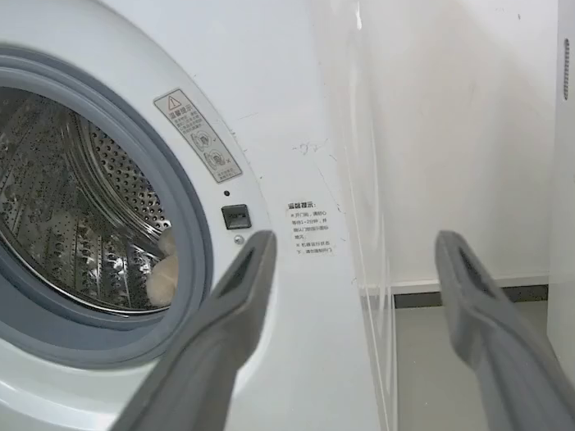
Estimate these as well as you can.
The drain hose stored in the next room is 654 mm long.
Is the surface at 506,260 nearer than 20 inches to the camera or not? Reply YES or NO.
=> NO
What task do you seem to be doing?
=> Loading or unloading a washing machine
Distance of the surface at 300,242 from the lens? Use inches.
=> 13.2 inches
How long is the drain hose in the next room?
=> The drain hose is 654 mm long.
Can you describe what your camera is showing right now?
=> A white front-loading washing machine with its round opening uncovered and a pale item inside the metal drum, beside a white wall, with two grey gripper fingers in the foreground.
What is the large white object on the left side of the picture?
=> A front-loading washing machine
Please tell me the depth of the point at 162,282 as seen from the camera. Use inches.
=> 24.1 inches
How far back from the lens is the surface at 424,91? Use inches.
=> 29.1 inches
